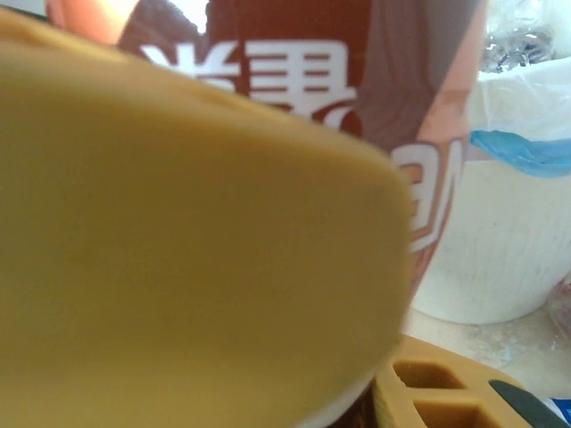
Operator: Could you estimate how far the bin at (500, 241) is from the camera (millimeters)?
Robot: About 255 mm from the camera.
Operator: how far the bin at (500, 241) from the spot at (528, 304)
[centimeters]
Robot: About 14.2 cm apart.
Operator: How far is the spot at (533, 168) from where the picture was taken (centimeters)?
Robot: 18.8 cm, roughly.
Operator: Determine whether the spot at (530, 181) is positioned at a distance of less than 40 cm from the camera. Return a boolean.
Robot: True
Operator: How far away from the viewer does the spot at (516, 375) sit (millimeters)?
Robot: Somewhere near 334 mm.
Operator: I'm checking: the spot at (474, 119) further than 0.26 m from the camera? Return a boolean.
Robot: False
